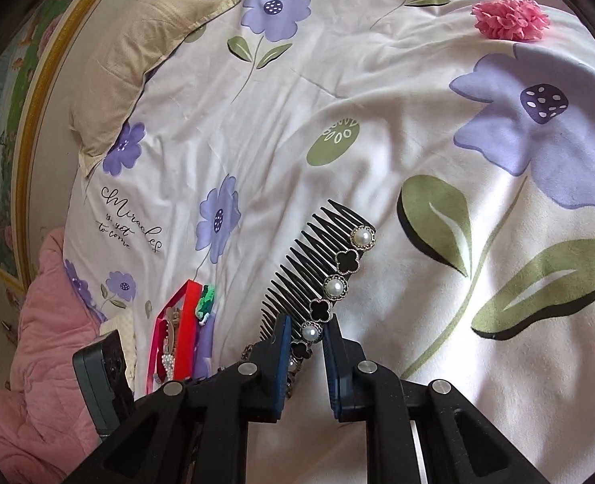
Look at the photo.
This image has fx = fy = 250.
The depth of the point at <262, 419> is 0.062 metres.
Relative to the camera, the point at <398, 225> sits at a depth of 0.146 metres.
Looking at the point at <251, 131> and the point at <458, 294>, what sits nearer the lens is the point at <458, 294>.
